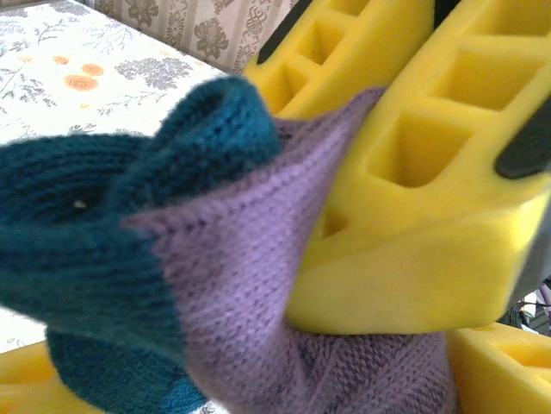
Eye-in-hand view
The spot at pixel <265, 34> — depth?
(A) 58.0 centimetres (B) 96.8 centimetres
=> A
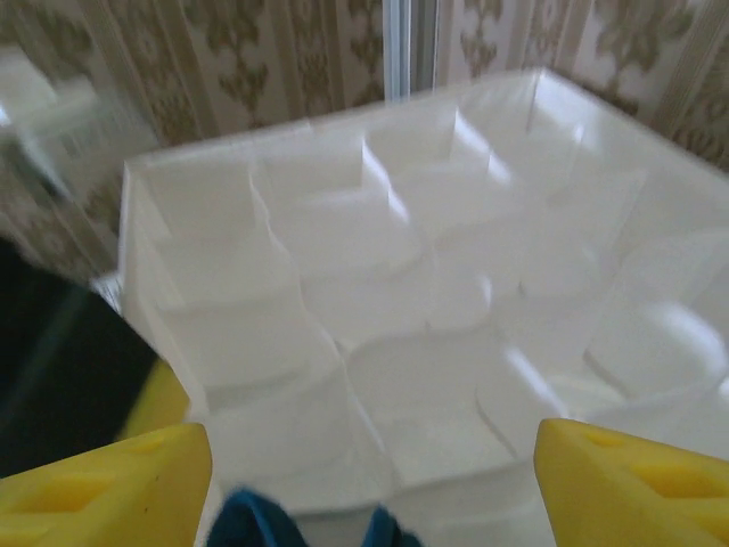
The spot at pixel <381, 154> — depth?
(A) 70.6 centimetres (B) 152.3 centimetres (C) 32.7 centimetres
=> C
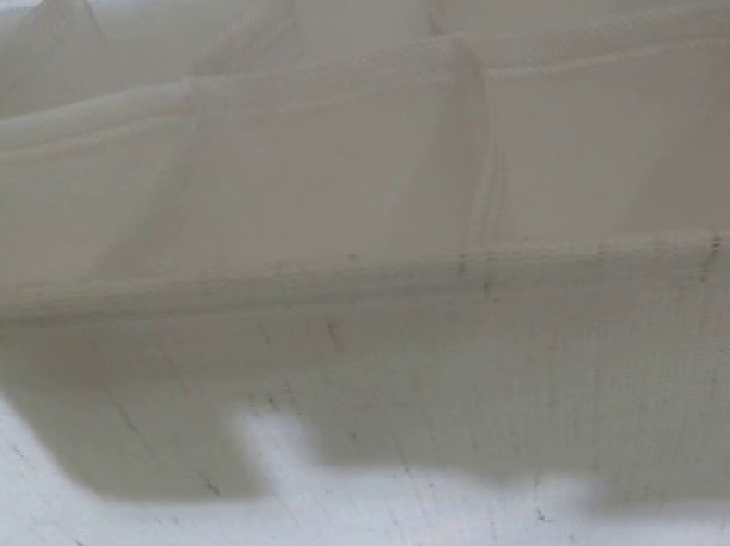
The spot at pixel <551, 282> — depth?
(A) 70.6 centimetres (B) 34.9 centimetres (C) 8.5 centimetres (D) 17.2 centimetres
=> C
